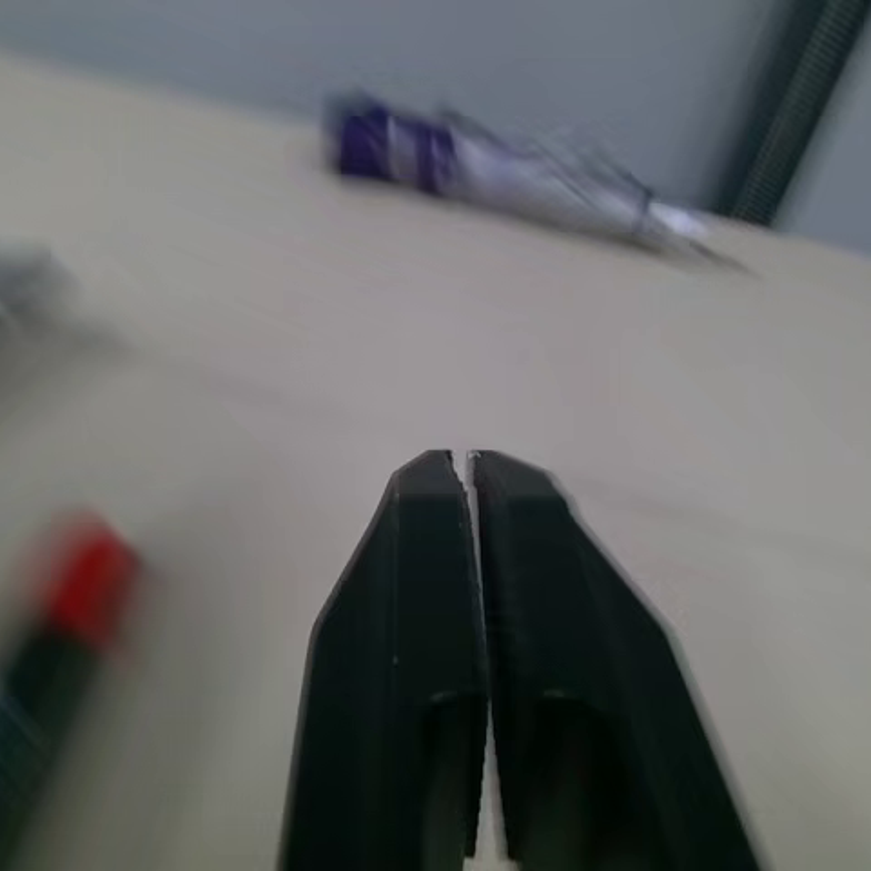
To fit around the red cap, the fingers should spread 0.6in.
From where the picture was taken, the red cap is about 5.8in away.
